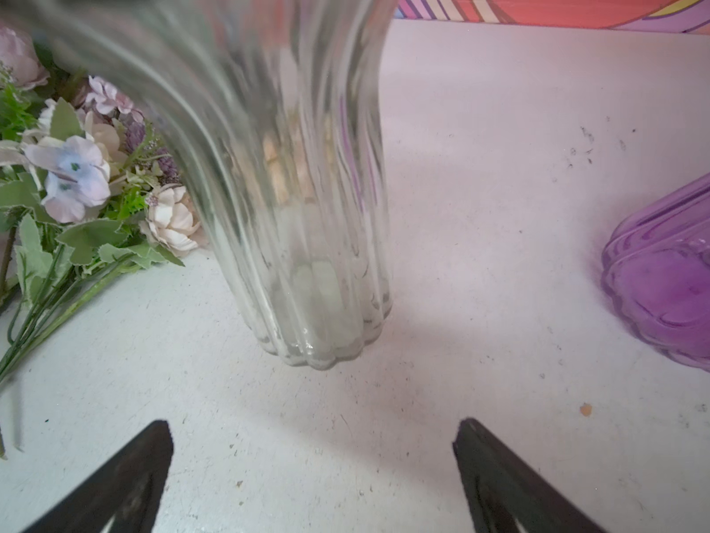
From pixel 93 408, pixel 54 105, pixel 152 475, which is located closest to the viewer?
pixel 152 475

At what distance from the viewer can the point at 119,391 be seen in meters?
0.195

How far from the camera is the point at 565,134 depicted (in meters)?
0.301

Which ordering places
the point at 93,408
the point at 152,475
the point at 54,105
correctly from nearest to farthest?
the point at 152,475 < the point at 54,105 < the point at 93,408

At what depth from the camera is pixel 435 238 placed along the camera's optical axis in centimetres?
25.4

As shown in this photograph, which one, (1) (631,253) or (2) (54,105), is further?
(1) (631,253)

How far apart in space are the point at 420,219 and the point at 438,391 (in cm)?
12.6

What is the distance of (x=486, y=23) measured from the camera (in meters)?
0.404

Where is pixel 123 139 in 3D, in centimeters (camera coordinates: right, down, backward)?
(-16.4, -8.4, -18.9)

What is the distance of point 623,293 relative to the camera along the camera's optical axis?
0.220m

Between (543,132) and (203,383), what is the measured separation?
35.6 centimetres

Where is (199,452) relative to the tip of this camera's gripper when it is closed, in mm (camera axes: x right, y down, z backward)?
(-88, 64, -90)

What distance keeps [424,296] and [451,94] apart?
0.216m

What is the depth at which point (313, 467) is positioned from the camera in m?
0.184

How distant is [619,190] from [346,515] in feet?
1.006

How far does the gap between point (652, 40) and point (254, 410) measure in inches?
20.23

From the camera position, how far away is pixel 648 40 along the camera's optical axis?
14.11 inches

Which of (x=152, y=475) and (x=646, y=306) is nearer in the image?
(x=152, y=475)

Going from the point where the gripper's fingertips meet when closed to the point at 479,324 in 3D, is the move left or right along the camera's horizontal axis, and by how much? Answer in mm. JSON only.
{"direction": "right", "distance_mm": 101}

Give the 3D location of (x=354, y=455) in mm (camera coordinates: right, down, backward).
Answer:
(-2, 111, -188)

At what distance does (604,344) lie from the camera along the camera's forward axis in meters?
0.222

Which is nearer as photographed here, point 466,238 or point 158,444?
point 158,444

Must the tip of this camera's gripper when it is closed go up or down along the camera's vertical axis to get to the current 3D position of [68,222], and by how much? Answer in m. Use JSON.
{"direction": "up", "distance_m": 0.076}

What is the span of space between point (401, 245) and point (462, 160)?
0.103m

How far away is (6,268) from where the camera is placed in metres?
0.211

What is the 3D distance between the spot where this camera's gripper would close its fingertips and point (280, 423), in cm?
11.6

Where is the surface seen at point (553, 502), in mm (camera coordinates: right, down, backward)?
(41, 47, -70)
